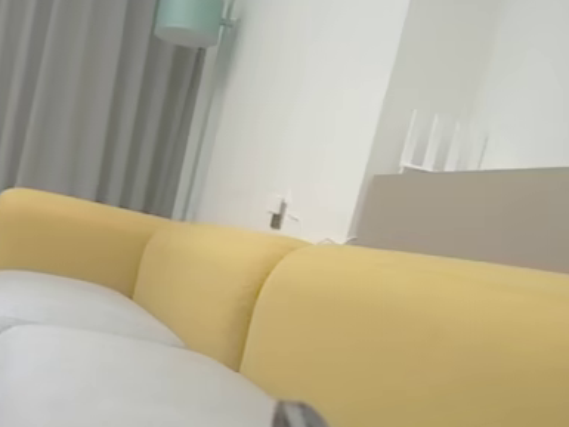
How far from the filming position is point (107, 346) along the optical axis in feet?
4.50

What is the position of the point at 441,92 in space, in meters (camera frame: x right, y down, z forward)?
(0.405, -0.314, 2.197)

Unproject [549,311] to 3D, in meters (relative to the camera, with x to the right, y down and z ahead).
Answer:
(0.328, 0.128, 0.994)

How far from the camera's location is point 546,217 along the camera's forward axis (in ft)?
4.85

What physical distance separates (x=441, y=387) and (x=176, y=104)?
3033 millimetres

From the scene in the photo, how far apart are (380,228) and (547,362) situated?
1.08m

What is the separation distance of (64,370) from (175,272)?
1274mm

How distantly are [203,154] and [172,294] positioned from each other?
4.548ft

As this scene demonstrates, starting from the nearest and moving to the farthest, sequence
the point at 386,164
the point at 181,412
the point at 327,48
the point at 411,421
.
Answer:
1. the point at 181,412
2. the point at 411,421
3. the point at 386,164
4. the point at 327,48

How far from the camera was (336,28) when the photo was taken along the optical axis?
2.56 meters

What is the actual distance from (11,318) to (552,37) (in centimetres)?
149.0

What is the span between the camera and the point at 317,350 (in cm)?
145.1

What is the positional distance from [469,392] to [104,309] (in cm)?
126.4

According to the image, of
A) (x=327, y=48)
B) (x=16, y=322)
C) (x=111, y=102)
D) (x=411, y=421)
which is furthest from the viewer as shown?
(x=111, y=102)

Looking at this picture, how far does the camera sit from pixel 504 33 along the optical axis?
2227 millimetres

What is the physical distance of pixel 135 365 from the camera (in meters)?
1.25

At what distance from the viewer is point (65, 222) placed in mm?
2808

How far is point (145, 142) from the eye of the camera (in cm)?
382.7

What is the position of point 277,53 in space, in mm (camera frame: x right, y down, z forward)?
(-47, -595, 2984)

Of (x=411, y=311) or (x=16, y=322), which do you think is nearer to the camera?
(x=411, y=311)

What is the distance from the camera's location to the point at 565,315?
0.97 m

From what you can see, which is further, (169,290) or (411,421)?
(169,290)

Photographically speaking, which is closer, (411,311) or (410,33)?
(411,311)
